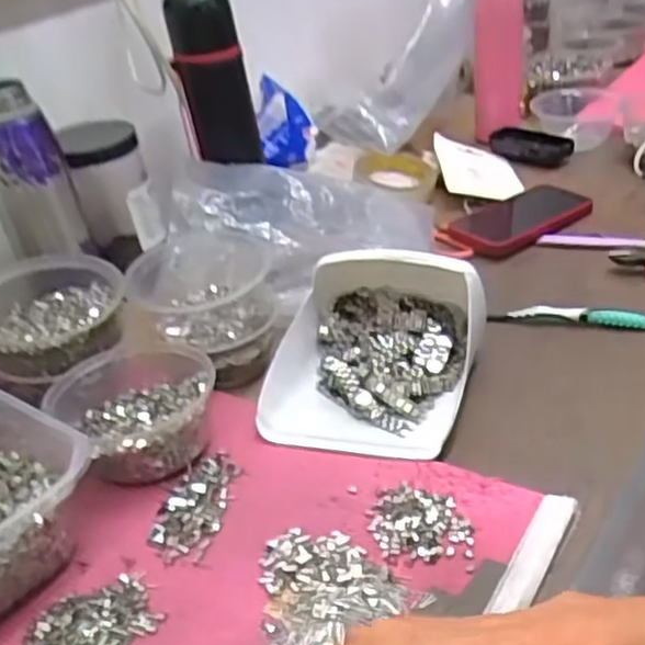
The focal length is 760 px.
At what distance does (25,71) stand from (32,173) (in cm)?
13.2

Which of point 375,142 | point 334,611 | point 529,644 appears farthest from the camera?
point 375,142

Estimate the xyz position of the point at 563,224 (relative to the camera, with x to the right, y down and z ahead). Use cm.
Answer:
(25.9, -10.3, 79.8)

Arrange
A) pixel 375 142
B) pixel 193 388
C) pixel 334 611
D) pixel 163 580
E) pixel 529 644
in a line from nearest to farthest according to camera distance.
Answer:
1. pixel 529 644
2. pixel 334 611
3. pixel 163 580
4. pixel 193 388
5. pixel 375 142

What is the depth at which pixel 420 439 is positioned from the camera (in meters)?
0.538

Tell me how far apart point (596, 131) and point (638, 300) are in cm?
39.2

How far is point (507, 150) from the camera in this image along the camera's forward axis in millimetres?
985

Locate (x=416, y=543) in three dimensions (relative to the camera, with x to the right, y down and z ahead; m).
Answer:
(0.059, 0.137, 0.454)

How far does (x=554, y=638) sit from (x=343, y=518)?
0.663 feet

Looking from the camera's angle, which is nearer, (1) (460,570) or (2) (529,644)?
(2) (529,644)

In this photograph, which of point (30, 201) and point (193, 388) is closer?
point (193, 388)

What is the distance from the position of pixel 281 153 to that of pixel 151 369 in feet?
1.329

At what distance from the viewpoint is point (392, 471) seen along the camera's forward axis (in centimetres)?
52.0

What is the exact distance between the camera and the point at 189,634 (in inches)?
16.90

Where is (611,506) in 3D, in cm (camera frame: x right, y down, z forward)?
(19.1, 12.1, 46.8)

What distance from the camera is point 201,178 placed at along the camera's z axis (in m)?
0.744

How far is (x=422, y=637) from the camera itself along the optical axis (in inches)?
12.20

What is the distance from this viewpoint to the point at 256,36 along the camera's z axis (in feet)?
4.470

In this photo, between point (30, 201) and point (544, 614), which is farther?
point (30, 201)

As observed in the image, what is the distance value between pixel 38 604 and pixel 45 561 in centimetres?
2.7

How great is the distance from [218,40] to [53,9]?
148 millimetres

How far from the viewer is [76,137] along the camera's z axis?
0.764 metres

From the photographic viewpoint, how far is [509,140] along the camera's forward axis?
996 millimetres
